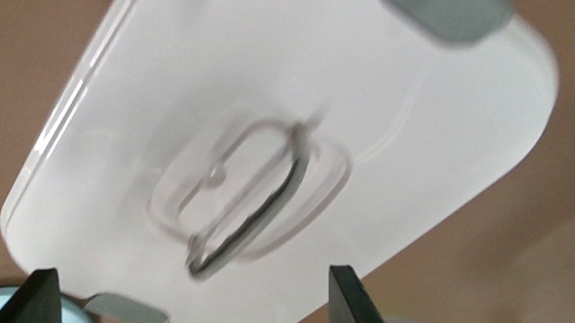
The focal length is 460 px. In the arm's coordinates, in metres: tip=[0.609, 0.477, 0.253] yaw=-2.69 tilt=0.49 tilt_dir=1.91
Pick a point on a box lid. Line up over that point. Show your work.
Box lid: pixel (281, 59)
Where the gripper would land: (213, 113)
Error right in the image ≈ 0.035 m
Error up in the image ≈ 0.033 m
Image right, in the arm's axes = (cos(yaw), sin(yaw)) = (cos(-2.69), sin(-2.69)) = (-0.900, -0.436)
Image up, in the arm's axes = (-sin(yaw), cos(yaw)) = (0.436, -0.900)
Move = error right × image right + error up × image up = 0.035 × (-0.900, -0.436) + 0.033 × (0.436, -0.900) = (-0.017, -0.045) m
Goal = tip + move = (0.609, 0.477) + (-0.017, -0.045) = (0.592, 0.432) m
Distance to move = √((-0.017)² + (-0.045)²) = 0.048 m
Lined up already (within 0.02 m)? 0.048 ≥ 0.02, so no
